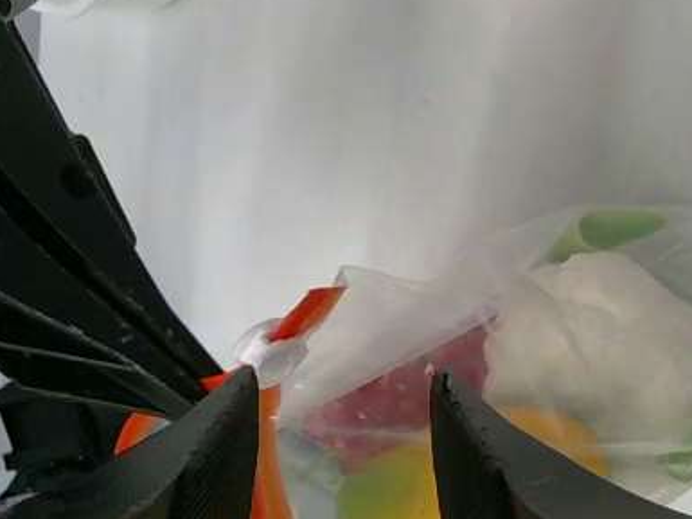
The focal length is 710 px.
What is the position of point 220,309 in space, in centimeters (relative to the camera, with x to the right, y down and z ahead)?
(-10.3, 4.2, 57.6)

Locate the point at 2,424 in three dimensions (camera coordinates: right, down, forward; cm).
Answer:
(-26.0, 12.5, 52.1)

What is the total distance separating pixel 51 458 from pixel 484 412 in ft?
1.65

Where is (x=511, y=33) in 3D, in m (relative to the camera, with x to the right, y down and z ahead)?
(0.090, -0.123, 0.391)

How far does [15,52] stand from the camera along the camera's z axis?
6.89 inches

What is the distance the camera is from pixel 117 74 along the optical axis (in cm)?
65.5

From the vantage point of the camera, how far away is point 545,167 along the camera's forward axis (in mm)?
382

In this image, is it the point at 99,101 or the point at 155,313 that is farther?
the point at 99,101

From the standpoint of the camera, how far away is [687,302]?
1.089ft

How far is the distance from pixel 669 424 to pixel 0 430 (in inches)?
18.16

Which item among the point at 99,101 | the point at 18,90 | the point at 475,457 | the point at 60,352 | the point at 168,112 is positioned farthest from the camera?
the point at 99,101

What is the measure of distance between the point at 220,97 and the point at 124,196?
6.44 inches

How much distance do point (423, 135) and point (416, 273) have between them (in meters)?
0.09

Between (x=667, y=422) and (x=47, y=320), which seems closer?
(x=47, y=320)

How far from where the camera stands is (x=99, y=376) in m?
0.21

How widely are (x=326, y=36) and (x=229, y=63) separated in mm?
102

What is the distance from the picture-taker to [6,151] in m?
0.17

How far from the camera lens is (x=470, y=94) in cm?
41.1

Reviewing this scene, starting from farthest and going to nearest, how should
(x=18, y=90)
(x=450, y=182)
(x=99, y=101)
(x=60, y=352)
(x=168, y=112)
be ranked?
(x=99, y=101) > (x=168, y=112) > (x=450, y=182) > (x=60, y=352) > (x=18, y=90)

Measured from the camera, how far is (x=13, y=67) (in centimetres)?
17.5

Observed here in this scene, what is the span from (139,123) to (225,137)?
123 millimetres

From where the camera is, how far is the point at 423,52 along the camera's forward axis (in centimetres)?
43.0
